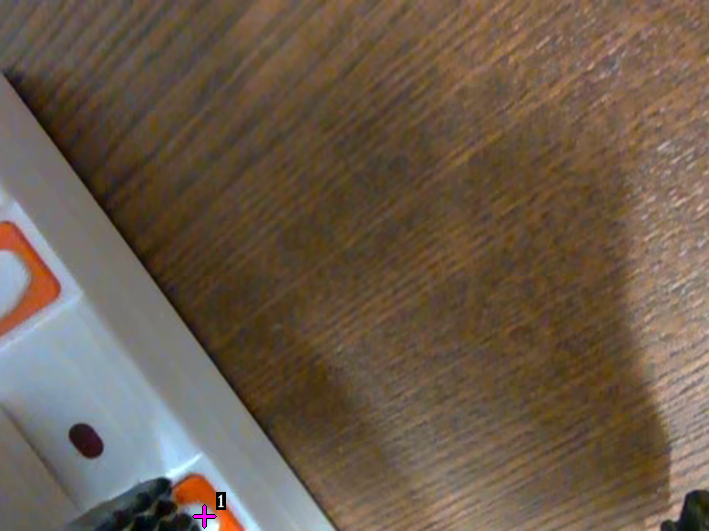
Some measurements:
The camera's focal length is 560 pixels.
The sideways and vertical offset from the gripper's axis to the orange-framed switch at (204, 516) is 0.040m to the left and 0.004m down.
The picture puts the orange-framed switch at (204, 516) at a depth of 0.100m.
